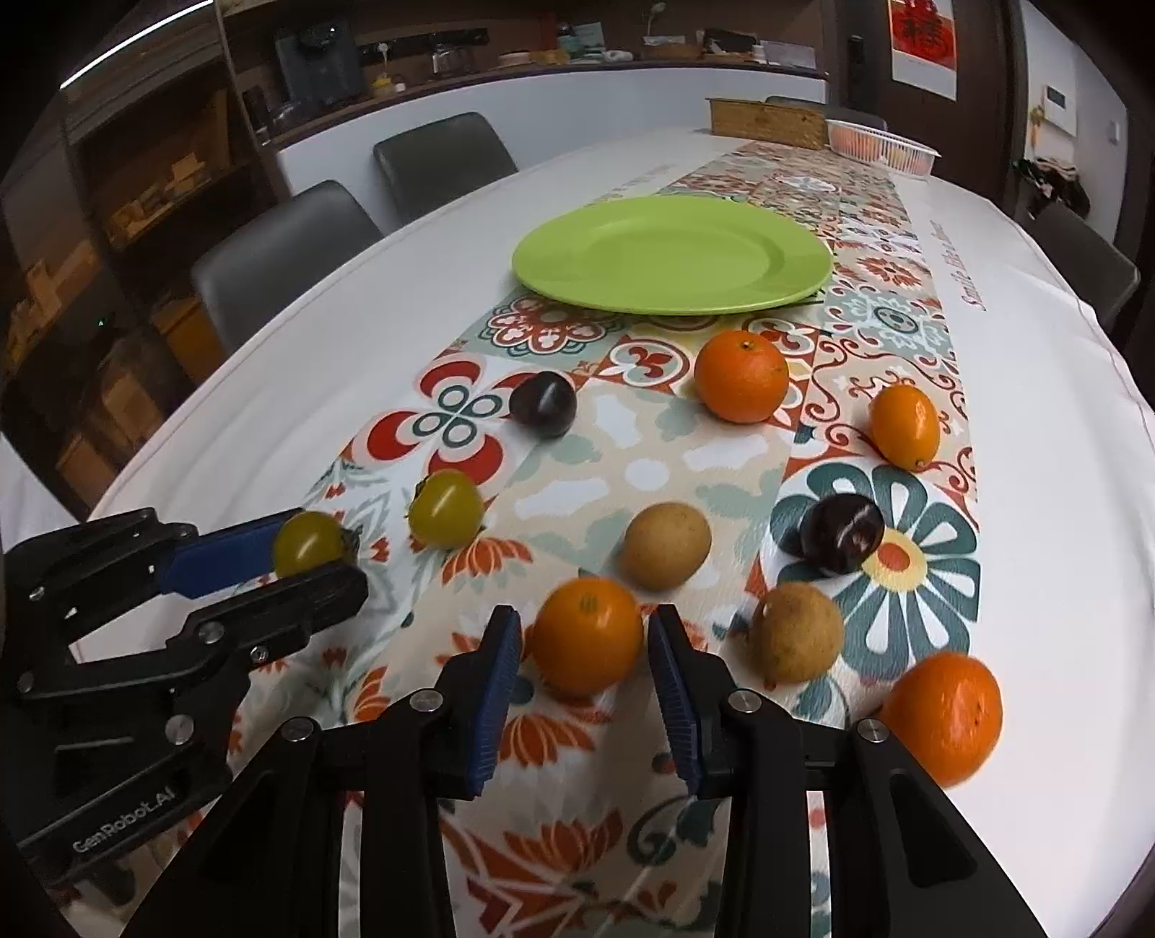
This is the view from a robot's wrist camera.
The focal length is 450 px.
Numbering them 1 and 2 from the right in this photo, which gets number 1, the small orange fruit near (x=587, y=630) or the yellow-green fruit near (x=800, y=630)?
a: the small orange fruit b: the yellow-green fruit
b
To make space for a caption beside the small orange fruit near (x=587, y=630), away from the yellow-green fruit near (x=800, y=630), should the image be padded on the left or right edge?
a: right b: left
b
